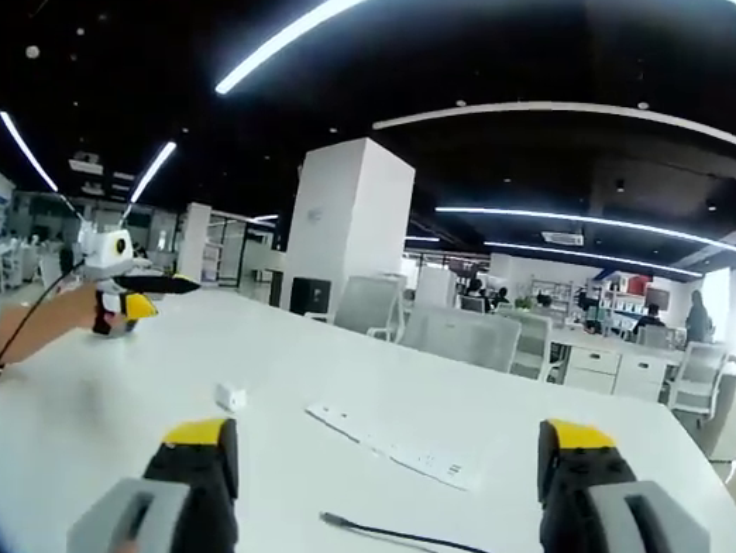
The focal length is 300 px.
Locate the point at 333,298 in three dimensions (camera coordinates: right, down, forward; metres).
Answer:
(-0.372, 0.233, 3.202)

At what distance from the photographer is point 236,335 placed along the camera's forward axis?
2.839 ft

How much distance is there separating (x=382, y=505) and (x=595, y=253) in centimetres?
621.2

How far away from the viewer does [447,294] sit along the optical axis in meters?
2.57

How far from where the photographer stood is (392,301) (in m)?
2.20

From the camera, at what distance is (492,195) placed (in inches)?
177.36

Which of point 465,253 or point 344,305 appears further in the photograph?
point 465,253

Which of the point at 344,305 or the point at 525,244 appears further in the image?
the point at 525,244

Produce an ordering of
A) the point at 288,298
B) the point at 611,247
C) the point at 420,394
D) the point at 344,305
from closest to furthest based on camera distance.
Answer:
the point at 420,394 < the point at 344,305 < the point at 288,298 < the point at 611,247

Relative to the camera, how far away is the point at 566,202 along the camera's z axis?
387.2 cm

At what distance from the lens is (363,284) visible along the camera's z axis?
241.0cm

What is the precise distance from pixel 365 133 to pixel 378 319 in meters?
2.39

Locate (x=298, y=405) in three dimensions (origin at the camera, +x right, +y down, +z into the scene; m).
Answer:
(-0.124, 0.222, 0.474)

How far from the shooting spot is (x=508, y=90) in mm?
2171

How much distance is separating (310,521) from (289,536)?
0.102 feet

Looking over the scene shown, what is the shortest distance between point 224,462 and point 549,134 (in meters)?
3.59

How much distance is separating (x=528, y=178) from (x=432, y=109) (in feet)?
6.14

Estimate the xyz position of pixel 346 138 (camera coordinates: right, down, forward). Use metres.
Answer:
(-0.296, -1.763, 3.531)

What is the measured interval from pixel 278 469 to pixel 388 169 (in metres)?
3.66

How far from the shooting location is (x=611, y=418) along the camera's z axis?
458mm

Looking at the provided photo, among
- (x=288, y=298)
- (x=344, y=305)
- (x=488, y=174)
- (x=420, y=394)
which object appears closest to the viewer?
(x=420, y=394)

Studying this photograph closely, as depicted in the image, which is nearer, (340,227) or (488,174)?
(340,227)

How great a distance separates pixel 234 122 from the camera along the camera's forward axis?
318.1 centimetres
